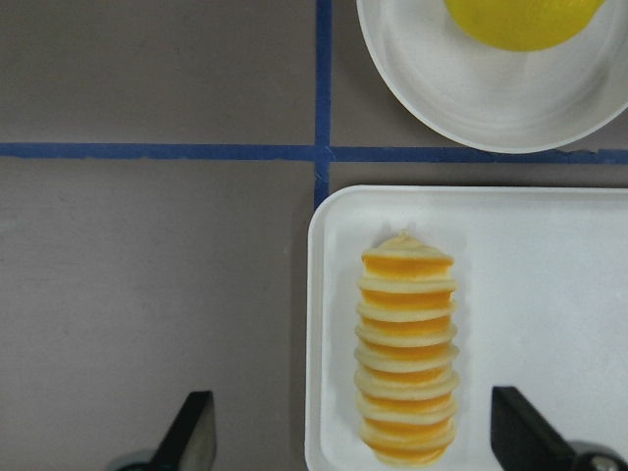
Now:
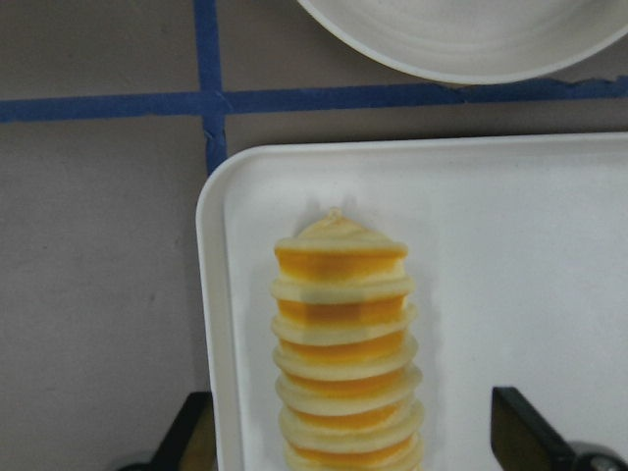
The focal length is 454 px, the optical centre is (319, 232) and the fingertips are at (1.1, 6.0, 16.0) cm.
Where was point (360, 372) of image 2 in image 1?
[420, 342]
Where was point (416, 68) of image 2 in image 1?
[465, 139]
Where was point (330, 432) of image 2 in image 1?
[396, 385]
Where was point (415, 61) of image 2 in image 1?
[464, 134]
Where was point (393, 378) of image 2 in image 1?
[442, 348]
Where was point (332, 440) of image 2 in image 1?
[397, 390]
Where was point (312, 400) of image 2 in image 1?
[385, 362]
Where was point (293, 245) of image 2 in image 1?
[379, 253]
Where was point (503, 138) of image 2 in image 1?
[520, 188]
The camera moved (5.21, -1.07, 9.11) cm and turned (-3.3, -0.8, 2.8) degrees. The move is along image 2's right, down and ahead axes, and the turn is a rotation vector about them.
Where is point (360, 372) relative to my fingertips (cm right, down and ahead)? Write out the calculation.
Same point in image 1: (420, 342)
Lens distortion: small
Without the rotation = (420, 342) rotated by (3.3, 0.8, -2.8) degrees = (430, 310)
Shift in x = 430 − 360 = 70 px
Pixels from centre = 430 − 319 = 111 px
Depth = (focal length × move right − pixels from centre × move ahead) ÷ shift = (454 × 5.21 − 111 × 9.11) ÷ 70 = (2365.34 − 1011.21) ÷ 70 = 1354.13 ÷ 70 = 19.3 cm
Right of the camera = (x − centre x) × depth ÷ focal length = (360 − 319) × 19.3 ÷ 454 = 1.7 cm
Down from the camera = (y − centre y) × depth ÷ focal length = (372 − 232) × 19.3 ÷ 454 = 6.0 cm
From the fingertips = (right, down, depth) − fingertips = (1.7, 6.0, 19.3) − (1.1, 6.0, 16.0) = (0.6, 0.0, 3.3) cm
Would the fingertips close on that exact spot? no
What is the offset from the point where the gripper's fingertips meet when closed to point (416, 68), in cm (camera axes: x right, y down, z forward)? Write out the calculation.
Same point in image 1: (465, 139)
Lens distortion: small
Without the rotation = (465, 139) rotated by (3.3, 0.8, -2.8) degrees = (469, 104)
Shift in x = 469 − 416 = 53 px
Pixels from centre = 469 − 319 = 150 px
Depth = (focal length × move right − pixels from centre × move ahead) ÷ shift = (454 × 5.21 − 150 × 9.11) ÷ 53 = (2365.34 − 1366.5) ÷ 53 = 998.84 ÷ 53 = 18.8 cm
Right of the camera = (x − centre x) × depth ÷ focal length = (416 − 319) × 18.8 ÷ 454 = 4.0 cm
Down from the camera = (y − centre y) × depth ÷ focal length = (68 − 232) × 18.8 ÷ 454 = -6.8 cm
From the fingertips = (right, down, depth) − fingertips = (4.0, -6.8, 18.8) − (1.1, 6.0, 16.0) = (2.9, -12.8, 2.8) cm
Would the fingertips close on that exact spot? no
